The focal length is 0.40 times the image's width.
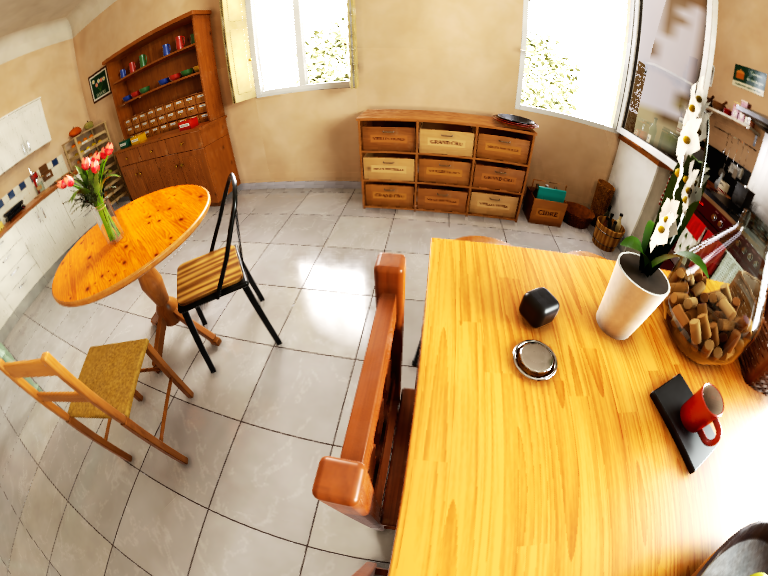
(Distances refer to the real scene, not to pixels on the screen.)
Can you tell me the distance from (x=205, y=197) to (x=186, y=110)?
204.0 cm

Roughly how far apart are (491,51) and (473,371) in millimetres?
2543

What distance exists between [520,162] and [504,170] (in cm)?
14.8

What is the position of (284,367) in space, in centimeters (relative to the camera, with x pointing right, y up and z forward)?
(-49.8, -39.8, 144.2)

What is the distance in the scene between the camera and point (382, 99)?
226.2 cm

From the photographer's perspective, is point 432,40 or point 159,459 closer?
point 159,459

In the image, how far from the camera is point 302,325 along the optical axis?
5.391ft

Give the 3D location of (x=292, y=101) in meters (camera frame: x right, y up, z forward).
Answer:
(-0.836, 1.705, 2.351)

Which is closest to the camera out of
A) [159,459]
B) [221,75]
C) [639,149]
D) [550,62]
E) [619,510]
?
[619,510]

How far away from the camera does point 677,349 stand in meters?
0.391

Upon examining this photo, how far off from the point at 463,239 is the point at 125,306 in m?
2.400

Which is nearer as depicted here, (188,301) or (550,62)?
(188,301)

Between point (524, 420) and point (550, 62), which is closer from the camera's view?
point (524, 420)

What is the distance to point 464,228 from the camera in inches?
91.78

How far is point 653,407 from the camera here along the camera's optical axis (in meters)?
0.322

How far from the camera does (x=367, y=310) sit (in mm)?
1718

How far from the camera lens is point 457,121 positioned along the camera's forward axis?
6.404 ft

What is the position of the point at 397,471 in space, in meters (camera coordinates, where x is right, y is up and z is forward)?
(0.028, -0.377, 0.550)

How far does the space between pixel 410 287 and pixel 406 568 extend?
165.7cm

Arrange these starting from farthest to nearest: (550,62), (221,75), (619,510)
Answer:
(550,62)
(221,75)
(619,510)

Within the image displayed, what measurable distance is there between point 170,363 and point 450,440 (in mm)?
1723

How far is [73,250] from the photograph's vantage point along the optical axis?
3.342ft

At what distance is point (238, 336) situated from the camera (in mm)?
1583
